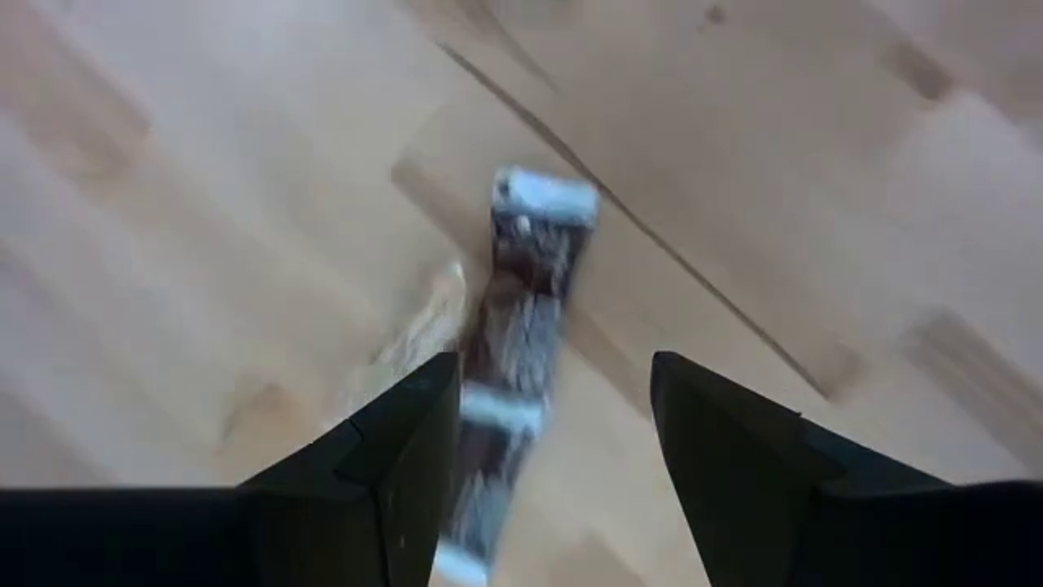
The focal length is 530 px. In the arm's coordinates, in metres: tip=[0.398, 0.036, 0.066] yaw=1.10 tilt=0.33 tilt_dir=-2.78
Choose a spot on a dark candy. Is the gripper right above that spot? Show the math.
Dark candy: at (520, 318)
Going straight down, the gripper lands at: (602, 319)
Error right in the picture ≈ -0.024 m
Error up in the picture ≈ 0.001 m
Picture right, in the arm's axes = (cos(yaw), sin(yaw)) = (cos(1.10), sin(1.10)) = (0.454, 0.891)
Picture up, in the arm's axes = (-sin(yaw), cos(yaw)) = (-0.891, 0.454)
Move = error right * picture right + error up * picture up = -0.024 * (0.454, 0.891) + 0.001 * (-0.891, 0.454) = (-0.012, -0.021) m
New position = tip + move = (0.398, 0.036) + (-0.012, -0.021) = (0.386, 0.015) m
Distance to move = sqrt((-0.012)^2 + (-0.021)^2) = 0.024 m
Lined up (within 0.02 m)? 0.024 >= 0.02, so no
